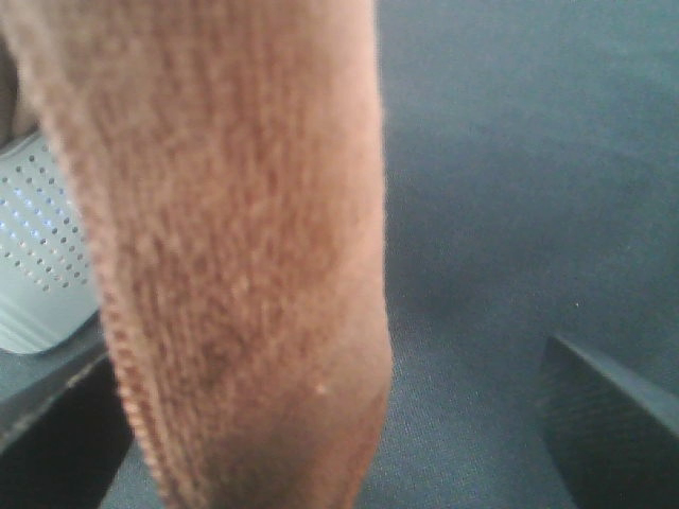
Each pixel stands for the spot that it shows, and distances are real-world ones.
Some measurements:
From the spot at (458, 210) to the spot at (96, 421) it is 31.6 cm.
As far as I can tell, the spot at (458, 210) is 38.2 cm from the camera.
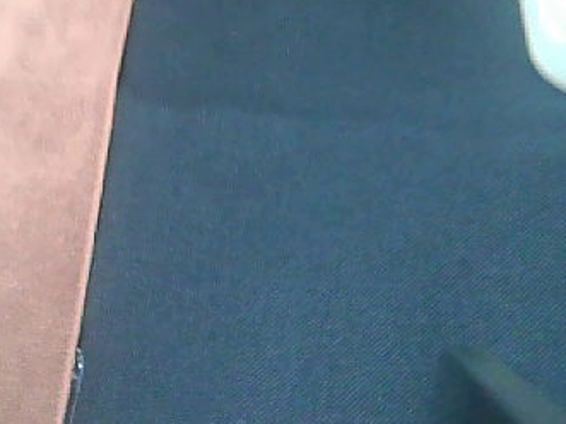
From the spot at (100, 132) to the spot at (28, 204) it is 5.5 cm.
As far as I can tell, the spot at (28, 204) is 44.5 cm from the camera.
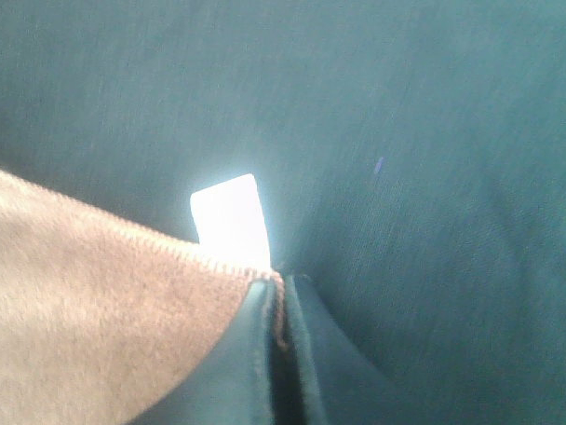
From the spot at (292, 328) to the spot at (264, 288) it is 1.5 cm.
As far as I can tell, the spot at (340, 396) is 6.9 cm from the camera.
